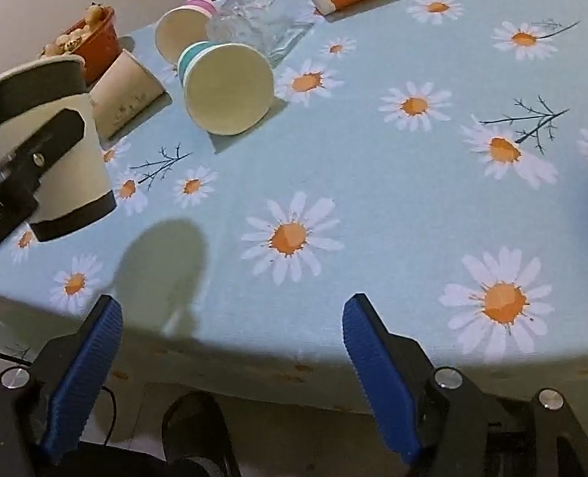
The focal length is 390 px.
### Checking: how far is the table at (361, 177) from my camera right now?
0.248 m.

### Given 0.1 m, is point (234, 291) nearer the camera than that?
No.

### Of point (473, 281) and point (104, 318), which has the smaller depth?
Point (104, 318).

### what depth is point (334, 360) at
0.197 m.

### What's the z-distance of point (390, 388) from the camera?
0.086 m.

